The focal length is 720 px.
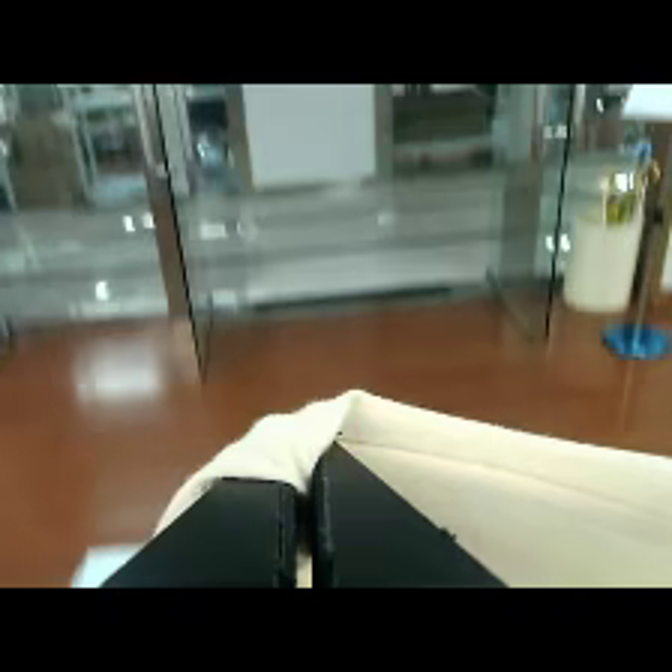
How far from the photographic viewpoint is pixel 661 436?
41.85 inches

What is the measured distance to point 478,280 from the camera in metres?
1.534

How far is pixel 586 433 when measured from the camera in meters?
1.085

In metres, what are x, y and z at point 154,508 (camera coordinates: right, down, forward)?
(-0.223, 0.227, 1.015)

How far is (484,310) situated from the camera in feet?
4.790

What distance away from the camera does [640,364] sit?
1234 millimetres

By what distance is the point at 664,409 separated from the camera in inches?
44.01

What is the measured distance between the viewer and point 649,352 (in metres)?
1.261

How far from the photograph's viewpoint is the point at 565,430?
109.5 centimetres

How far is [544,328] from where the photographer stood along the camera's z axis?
52.74 inches
